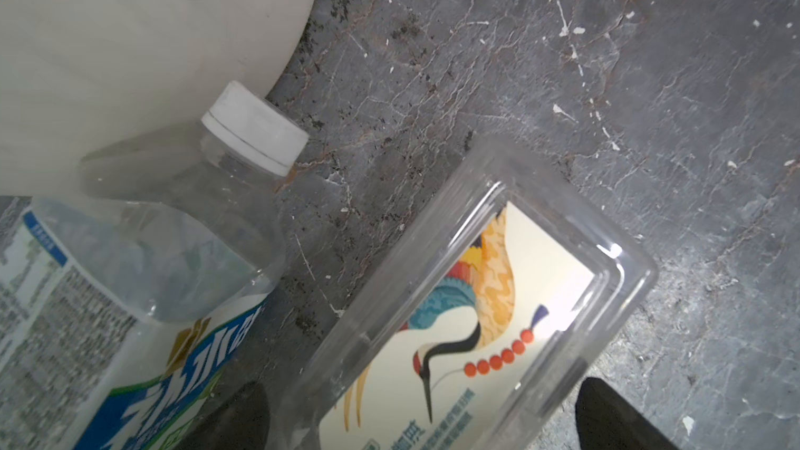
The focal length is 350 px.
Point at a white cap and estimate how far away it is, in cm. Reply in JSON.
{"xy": [252, 128], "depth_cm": 10.9}
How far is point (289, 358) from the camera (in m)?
0.149
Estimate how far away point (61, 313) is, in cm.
9.0
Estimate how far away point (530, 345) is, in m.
0.085
